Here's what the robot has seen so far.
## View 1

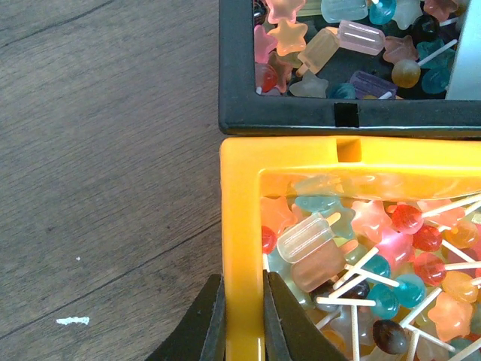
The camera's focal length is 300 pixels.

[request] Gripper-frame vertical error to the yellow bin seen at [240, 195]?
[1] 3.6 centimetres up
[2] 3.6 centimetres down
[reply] [1]
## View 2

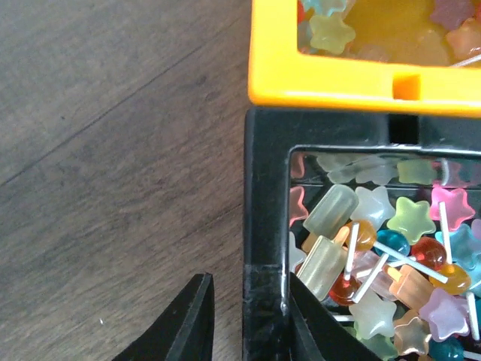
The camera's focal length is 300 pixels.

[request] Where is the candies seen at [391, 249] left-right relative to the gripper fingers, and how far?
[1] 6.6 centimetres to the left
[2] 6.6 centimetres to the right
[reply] [2]
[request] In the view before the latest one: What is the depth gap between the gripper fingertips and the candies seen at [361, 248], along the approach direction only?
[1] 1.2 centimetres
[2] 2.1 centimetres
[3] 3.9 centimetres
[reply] [3]
